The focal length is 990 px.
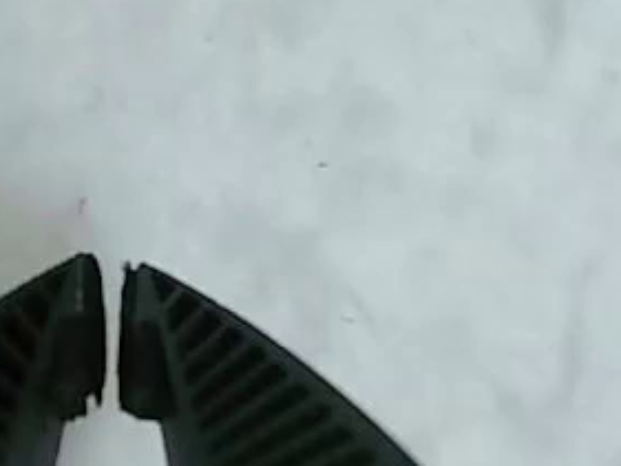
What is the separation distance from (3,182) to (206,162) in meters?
0.036

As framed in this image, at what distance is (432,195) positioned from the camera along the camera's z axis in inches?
7.83

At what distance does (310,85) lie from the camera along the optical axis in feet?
0.613

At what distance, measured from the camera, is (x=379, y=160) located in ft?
0.638

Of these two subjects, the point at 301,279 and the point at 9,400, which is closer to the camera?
the point at 9,400

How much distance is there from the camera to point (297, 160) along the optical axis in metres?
0.187

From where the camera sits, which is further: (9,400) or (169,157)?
(169,157)

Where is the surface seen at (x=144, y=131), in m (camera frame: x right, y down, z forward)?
(-0.029, -0.018, 0.173)

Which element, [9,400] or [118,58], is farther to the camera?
[118,58]

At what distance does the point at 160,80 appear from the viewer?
6.85 inches

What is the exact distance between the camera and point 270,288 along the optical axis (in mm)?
185

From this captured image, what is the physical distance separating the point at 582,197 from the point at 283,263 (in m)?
0.066

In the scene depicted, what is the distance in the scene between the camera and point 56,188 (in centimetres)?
16.8

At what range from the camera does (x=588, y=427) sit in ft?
0.693

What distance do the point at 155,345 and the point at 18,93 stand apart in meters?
0.065

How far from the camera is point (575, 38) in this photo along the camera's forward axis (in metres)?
0.211

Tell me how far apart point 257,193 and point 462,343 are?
52mm

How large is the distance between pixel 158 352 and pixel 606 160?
12.4cm

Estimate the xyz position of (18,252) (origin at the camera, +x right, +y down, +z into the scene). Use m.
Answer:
(-0.049, 0.004, 0.165)

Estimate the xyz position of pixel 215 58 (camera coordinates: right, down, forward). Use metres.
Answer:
(-0.017, -0.032, 0.178)
